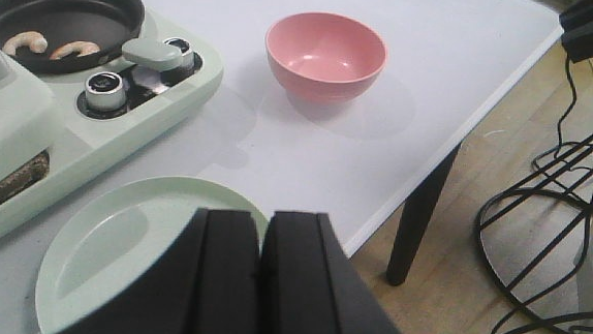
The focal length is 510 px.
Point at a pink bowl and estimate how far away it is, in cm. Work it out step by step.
Location: (325, 57)
Edges: (268, 57), (385, 57)
Size in pixels = 385 − 268 = 117 px
Real size ≈ 13.2 cm
Distance = focal length × real size ÷ size in pixels = 510 × 13.2 ÷ 117 = 57.5 cm
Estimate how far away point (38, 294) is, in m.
0.362
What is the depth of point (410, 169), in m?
0.518
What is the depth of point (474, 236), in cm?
143.0
